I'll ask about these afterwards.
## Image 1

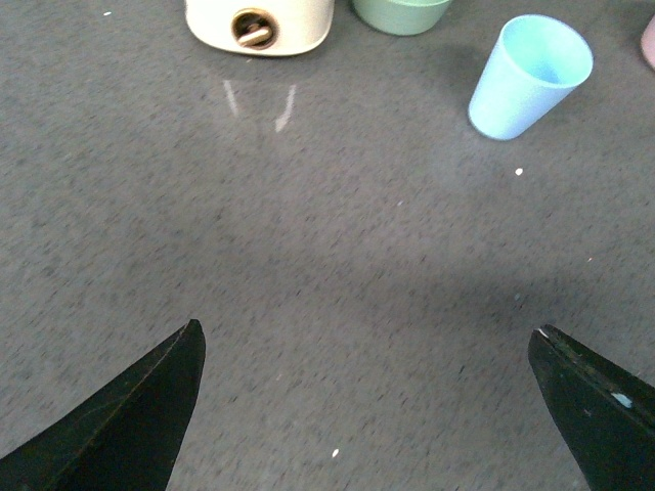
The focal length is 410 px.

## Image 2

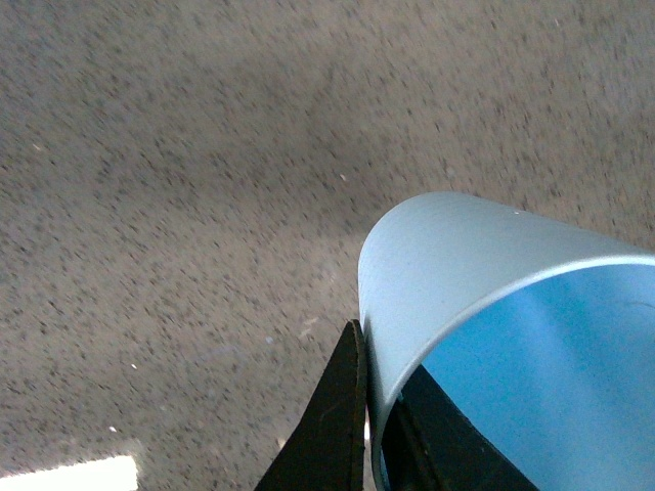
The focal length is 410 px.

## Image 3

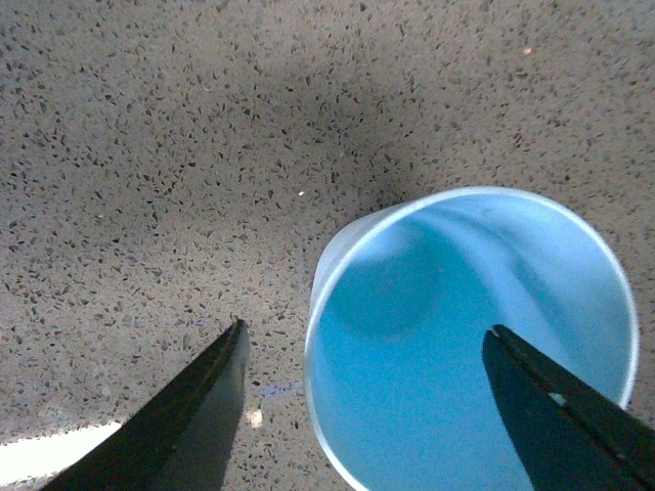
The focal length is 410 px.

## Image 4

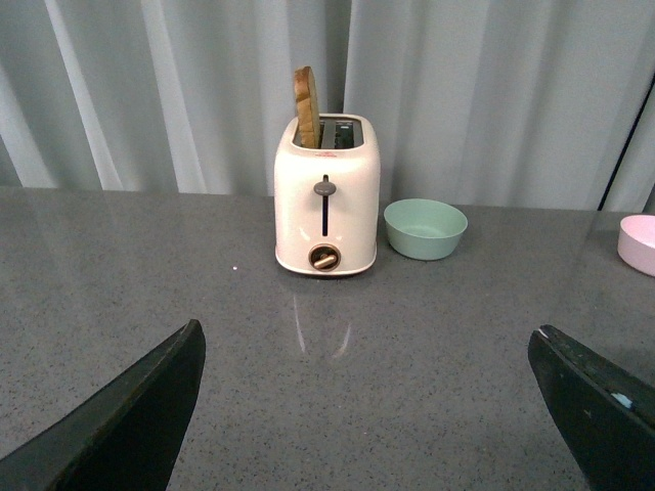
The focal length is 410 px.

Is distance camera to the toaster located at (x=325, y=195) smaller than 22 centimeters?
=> No
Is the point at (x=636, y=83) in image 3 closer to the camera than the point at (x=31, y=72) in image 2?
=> Yes
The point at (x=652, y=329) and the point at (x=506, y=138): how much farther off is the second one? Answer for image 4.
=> Approximately 21.7 centimeters
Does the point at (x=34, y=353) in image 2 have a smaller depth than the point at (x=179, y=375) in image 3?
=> No
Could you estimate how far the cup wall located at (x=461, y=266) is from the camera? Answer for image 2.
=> Approximately 7.9 centimeters
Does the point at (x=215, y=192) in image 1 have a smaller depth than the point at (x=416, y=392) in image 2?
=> No
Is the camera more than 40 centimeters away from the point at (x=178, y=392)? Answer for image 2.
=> No
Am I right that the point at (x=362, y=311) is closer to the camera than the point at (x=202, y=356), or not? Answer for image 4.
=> No
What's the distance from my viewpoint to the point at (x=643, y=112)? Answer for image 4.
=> Approximately 65.1 centimeters
